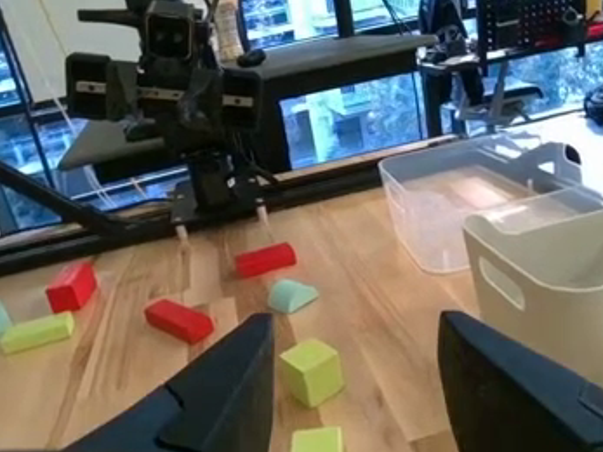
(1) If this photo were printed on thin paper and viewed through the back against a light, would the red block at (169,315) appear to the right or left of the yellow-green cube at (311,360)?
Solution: right
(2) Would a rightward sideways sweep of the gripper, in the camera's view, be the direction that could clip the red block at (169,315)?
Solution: no
